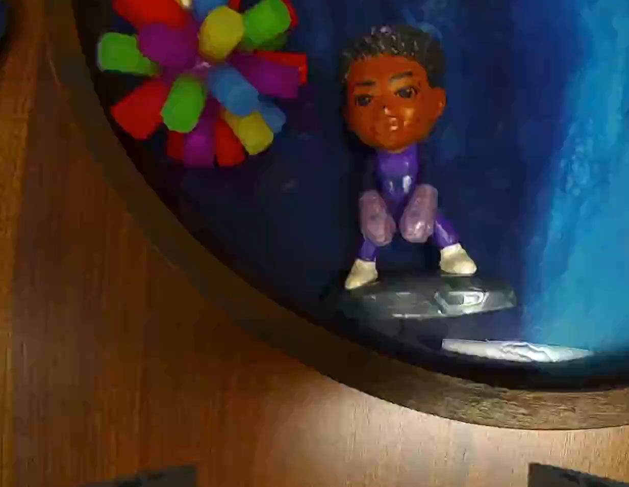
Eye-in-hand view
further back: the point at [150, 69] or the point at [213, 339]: point at [213, 339]
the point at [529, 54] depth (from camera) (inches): 8.6
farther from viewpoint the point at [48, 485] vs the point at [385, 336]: point at [48, 485]
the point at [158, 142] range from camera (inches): 8.6
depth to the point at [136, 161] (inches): 7.6
